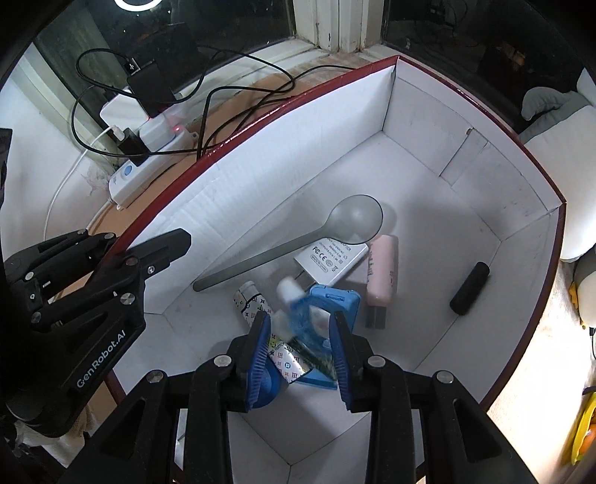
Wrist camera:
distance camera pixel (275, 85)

About 10.2 inches.

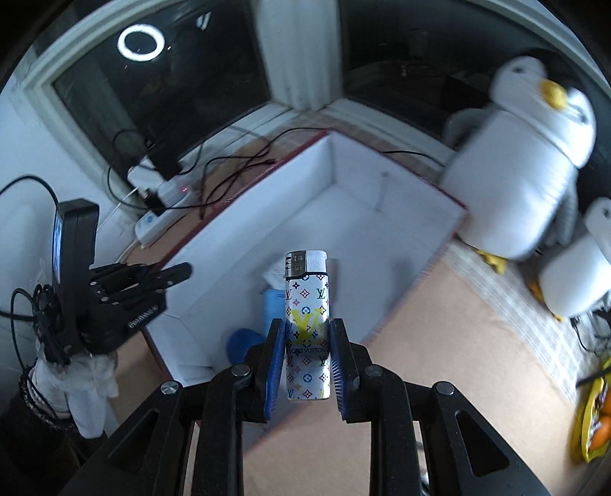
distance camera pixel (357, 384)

About 2.9 inches.

